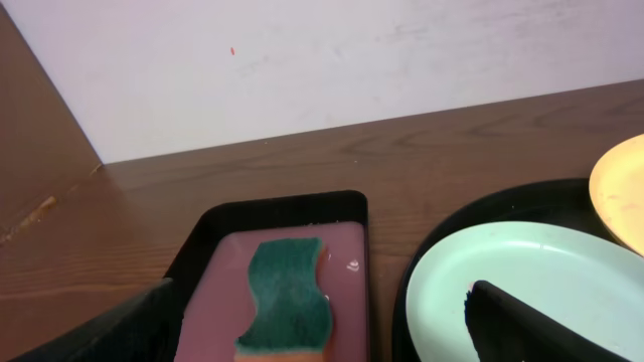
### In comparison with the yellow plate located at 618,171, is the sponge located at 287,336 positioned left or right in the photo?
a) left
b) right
a)

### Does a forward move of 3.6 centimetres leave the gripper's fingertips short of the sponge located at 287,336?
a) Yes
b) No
a)

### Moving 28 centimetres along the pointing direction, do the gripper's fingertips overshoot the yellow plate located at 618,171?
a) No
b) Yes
b)

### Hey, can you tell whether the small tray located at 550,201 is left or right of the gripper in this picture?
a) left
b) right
b)

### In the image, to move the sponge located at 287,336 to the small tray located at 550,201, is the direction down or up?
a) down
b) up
b)

